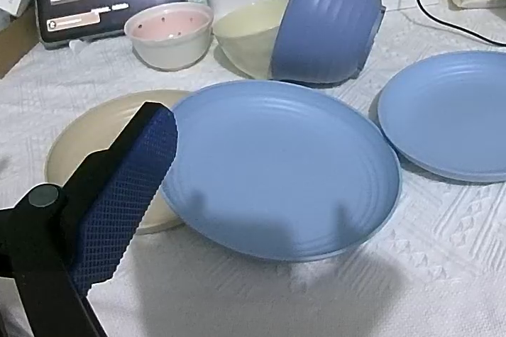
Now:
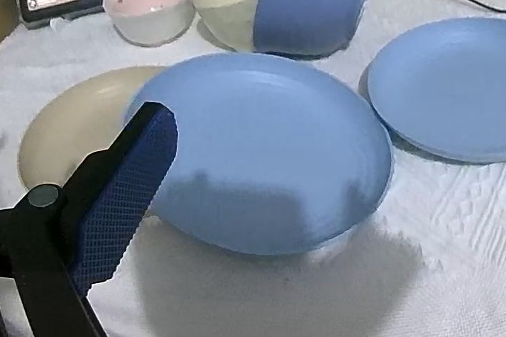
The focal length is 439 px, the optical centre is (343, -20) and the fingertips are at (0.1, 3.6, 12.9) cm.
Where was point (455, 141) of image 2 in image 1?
[458, 162]
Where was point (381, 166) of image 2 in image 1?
[389, 184]
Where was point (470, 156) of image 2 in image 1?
[471, 176]
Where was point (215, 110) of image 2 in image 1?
[232, 129]
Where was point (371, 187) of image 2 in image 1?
[380, 203]
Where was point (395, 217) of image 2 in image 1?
[403, 230]
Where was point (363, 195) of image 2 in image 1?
[372, 209]
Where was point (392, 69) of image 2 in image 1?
[401, 96]
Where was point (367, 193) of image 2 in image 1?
[377, 208]
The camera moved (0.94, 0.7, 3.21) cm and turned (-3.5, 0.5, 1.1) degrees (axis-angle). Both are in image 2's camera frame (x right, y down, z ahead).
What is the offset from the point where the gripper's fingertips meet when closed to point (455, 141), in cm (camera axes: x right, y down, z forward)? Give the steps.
Match in image 1: (458, 162)
Lens distortion: too large to triangulate
Depth ≈ 30.7 cm
Right of the camera ≈ 8.4 cm
Down from the camera ≈ 12.2 cm
Offset = (right, down, depth) - fingertips = (8.4, 12.2, 30.7) - (0.1, 3.6, 12.9) = (8.3, 8.6, 17.8) cm
Would the fingertips close on that exact spot? no
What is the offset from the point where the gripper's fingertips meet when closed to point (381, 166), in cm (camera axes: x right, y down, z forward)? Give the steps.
Match in image 1: (389, 184)
Lens distortion: too large to triangulate
Depth ≈ 28.5 cm
Right of the camera ≈ 2.6 cm
Down from the camera ≈ 13.0 cm
Offset = (right, down, depth) - fingertips = (2.6, 13.0, 28.5) - (0.1, 3.6, 12.9) = (2.5, 9.4, 15.6) cm
Would the fingertips close on that exact spot? no
